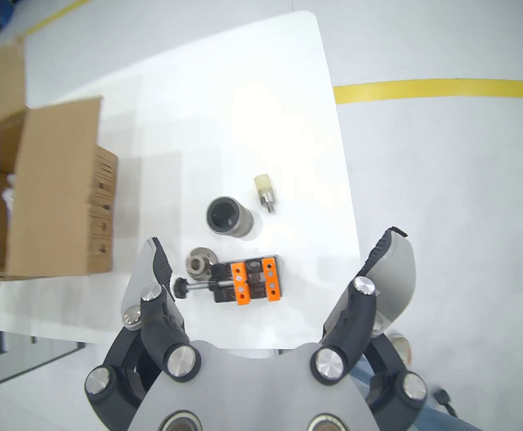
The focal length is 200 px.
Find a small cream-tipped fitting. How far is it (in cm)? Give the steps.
Position in the image: (266, 192)
Endpoints: (260, 175), (272, 213)
Apparent span = √((272 - 260)² + (213 - 175)²) = 40 px
Real span ≈ 6.4 cm
Distance = focal length · real span / apparent span = 200 · 6.4 / 40 = 32.0 cm
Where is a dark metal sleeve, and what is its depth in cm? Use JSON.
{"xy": [228, 216], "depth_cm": 28.6}
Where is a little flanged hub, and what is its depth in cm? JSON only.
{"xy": [198, 264], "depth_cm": 32.2}
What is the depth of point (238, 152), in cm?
34.6
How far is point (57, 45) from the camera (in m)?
1.529
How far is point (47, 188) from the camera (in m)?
0.233
